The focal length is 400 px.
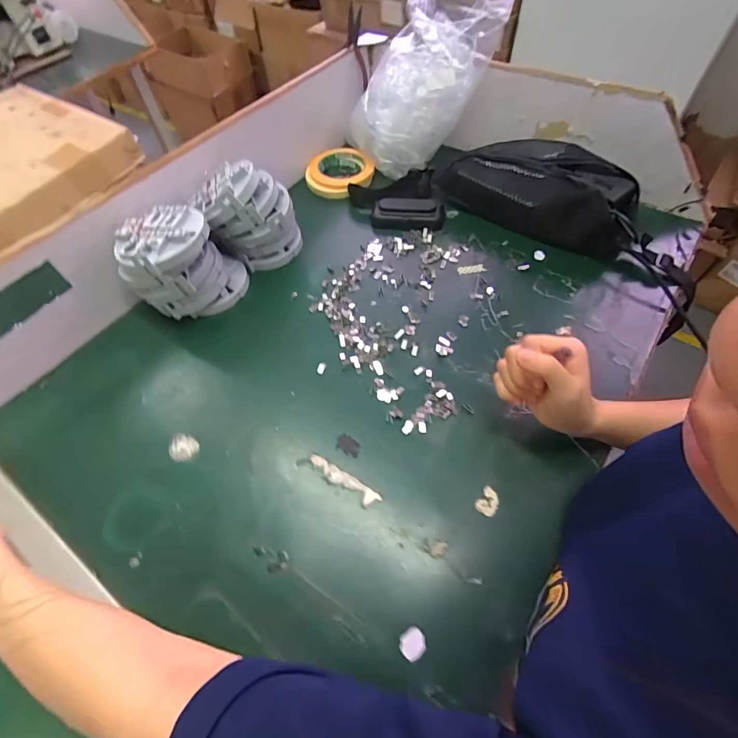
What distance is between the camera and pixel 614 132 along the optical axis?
1.856ft

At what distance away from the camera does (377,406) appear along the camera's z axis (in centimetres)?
44.2

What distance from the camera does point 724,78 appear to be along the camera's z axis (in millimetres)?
1308

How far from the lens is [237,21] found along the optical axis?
188.8 centimetres

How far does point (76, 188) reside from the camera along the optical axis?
60.0cm

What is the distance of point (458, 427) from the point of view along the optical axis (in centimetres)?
42.5

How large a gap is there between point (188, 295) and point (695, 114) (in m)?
1.90

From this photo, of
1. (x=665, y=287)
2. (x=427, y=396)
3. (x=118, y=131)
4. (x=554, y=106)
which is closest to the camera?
(x=427, y=396)

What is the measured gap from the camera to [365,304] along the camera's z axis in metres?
0.52

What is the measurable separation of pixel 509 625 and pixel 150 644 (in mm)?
266

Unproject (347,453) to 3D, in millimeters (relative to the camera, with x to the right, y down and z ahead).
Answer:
(-22, 87, 414)

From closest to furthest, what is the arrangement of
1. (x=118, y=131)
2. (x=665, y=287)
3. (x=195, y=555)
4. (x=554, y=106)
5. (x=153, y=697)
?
(x=153, y=697) → (x=195, y=555) → (x=665, y=287) → (x=554, y=106) → (x=118, y=131)

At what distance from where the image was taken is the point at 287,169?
0.71m

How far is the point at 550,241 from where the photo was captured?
1.851 ft

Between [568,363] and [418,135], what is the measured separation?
451mm

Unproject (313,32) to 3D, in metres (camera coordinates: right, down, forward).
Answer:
(-0.213, -1.286, 1.536)

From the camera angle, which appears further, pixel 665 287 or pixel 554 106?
pixel 554 106

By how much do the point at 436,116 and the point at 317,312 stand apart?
0.35m

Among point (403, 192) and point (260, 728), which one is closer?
point (260, 728)

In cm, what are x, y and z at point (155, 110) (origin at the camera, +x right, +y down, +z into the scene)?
(-59.3, -71.6, 111.6)

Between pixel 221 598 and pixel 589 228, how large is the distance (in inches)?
23.48

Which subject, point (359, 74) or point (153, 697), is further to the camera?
point (359, 74)

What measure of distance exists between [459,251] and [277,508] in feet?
1.35
